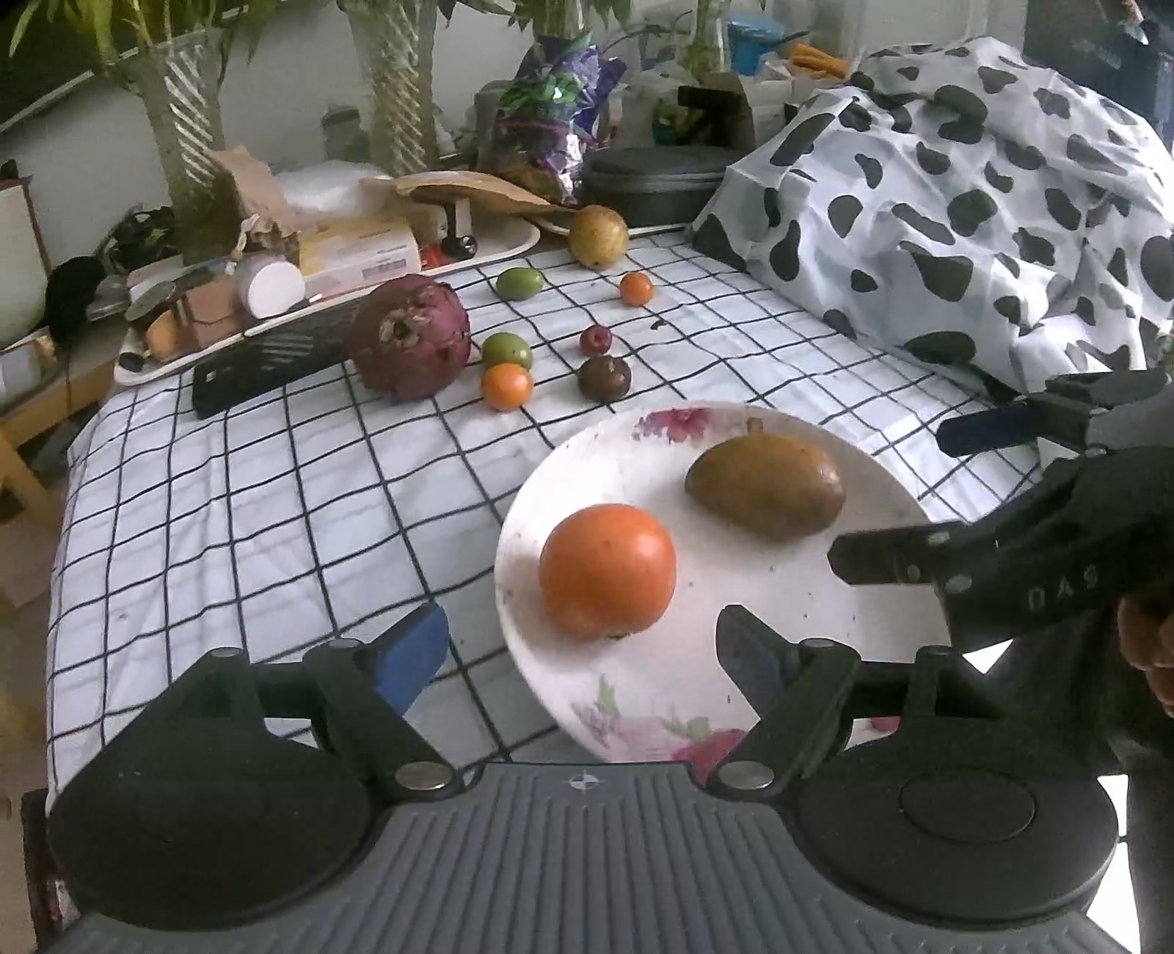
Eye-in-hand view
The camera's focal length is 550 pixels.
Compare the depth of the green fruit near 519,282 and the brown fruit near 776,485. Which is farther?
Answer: I'd go with the green fruit.
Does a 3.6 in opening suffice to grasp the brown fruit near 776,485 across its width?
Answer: Yes.
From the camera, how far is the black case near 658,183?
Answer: Maybe 469 mm.
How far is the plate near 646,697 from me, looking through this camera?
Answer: I'd say 197 mm.
